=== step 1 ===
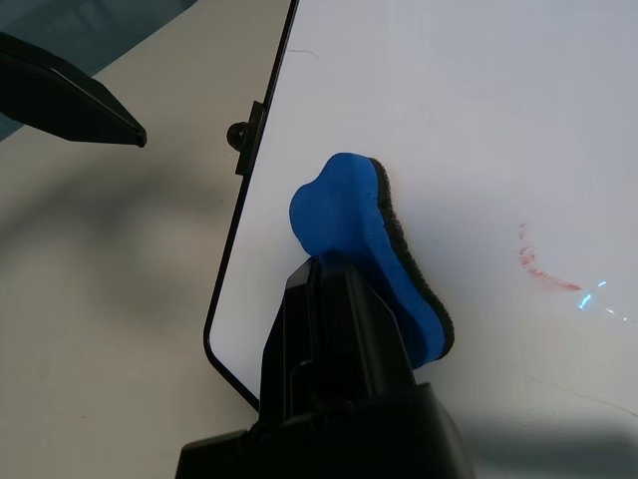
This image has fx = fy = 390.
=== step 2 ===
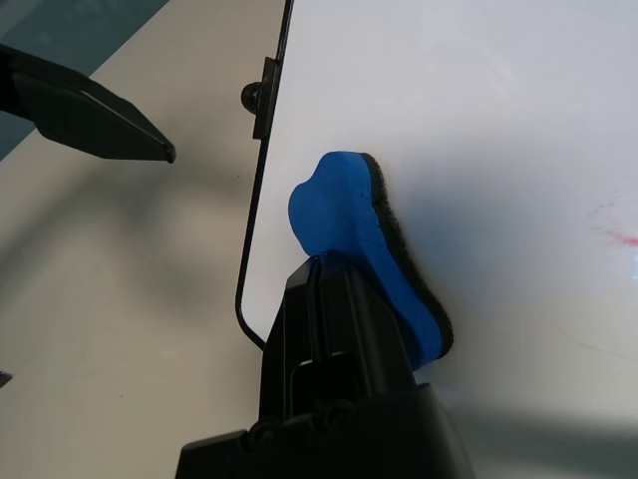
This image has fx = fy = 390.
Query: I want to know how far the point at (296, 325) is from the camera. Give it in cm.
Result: ~8.6cm
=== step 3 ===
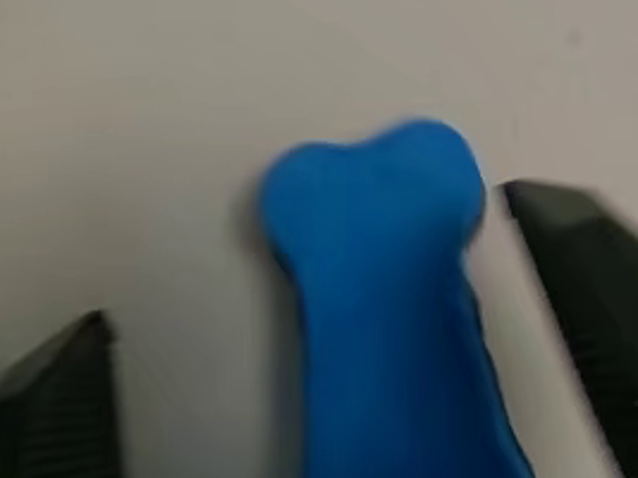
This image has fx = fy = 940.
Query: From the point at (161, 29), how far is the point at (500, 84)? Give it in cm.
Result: ~5.6cm
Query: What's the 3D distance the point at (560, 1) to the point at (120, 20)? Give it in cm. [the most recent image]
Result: ~7.1cm
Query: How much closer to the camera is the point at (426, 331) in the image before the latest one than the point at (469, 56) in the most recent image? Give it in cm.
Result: 5.1cm
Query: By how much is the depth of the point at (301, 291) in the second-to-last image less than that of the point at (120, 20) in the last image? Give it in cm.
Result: 5.6cm
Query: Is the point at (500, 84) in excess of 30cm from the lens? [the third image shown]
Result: nope
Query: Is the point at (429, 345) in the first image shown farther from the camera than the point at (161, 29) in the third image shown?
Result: nope
